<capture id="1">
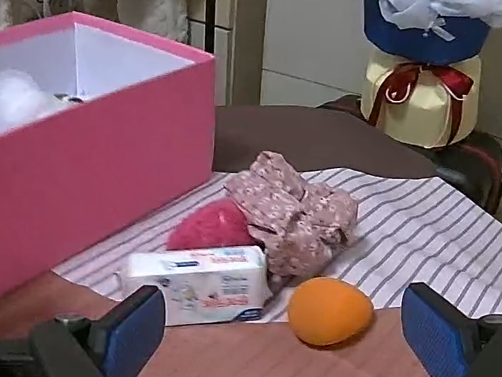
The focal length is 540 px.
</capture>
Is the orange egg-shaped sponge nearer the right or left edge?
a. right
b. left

a

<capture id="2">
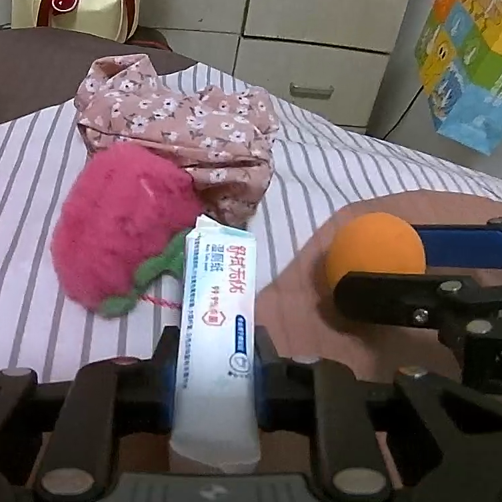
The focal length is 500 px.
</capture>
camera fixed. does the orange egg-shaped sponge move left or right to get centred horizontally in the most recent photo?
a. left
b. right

a

